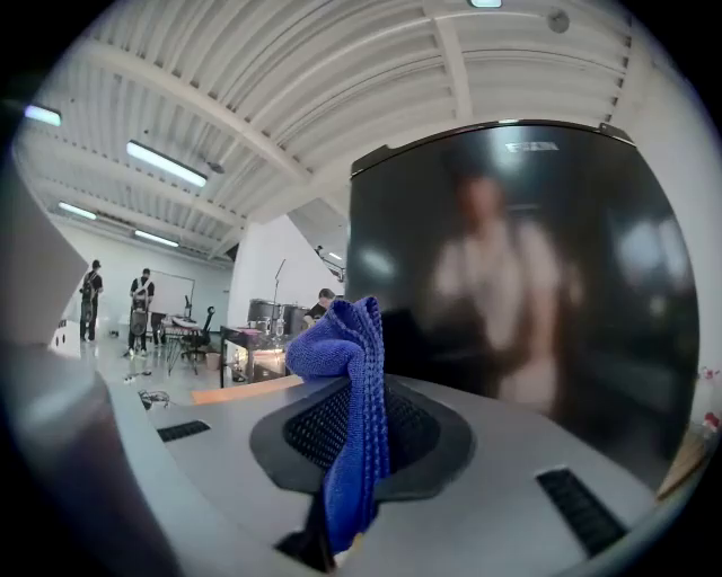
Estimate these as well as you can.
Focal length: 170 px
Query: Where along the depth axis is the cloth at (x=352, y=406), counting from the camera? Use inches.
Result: about 3.4 in
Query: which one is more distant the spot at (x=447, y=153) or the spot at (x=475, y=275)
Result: the spot at (x=447, y=153)
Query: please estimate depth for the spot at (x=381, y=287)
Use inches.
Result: about 5.7 in
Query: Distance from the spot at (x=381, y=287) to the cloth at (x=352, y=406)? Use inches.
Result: about 3.7 in
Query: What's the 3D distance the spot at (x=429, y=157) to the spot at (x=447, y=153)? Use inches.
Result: about 0.7 in
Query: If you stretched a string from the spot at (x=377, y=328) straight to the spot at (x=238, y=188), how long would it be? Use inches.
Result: about 125.1 in
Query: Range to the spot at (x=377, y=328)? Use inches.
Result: about 4.0 in
